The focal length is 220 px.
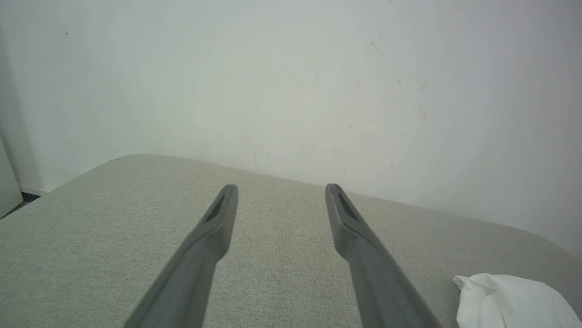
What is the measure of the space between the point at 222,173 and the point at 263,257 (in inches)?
9.72

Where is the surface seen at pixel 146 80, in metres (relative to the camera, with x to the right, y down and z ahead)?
(-0.371, -0.201, 0.577)

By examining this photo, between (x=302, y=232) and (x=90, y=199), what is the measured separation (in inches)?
12.50

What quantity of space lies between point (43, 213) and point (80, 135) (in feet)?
1.618

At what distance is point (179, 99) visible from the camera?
59.3 centimetres

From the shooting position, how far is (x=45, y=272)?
8.40 inches

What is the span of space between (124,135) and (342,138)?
62.5 cm

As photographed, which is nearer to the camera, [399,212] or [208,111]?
[399,212]

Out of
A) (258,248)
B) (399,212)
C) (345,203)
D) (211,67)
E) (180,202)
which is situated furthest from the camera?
(211,67)

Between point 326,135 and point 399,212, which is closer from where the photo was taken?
point 399,212

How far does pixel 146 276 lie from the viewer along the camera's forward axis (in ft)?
0.749

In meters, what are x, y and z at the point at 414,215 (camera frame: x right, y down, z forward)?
(0.249, 0.114, 0.439)

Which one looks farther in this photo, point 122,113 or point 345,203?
point 122,113

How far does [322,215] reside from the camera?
382 mm

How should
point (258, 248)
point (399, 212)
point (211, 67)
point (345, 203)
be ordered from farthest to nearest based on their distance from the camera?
point (211, 67) > point (399, 212) > point (258, 248) > point (345, 203)

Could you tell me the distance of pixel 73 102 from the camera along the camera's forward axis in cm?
61.3

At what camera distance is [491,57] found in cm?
51.2

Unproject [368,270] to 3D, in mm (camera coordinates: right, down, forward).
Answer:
(22, 31, 62)

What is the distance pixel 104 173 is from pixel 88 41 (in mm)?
393

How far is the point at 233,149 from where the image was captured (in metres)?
0.644

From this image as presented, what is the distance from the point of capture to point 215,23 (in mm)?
515

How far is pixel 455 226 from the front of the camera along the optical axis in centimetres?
43.7

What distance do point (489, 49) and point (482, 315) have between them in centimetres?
57.0
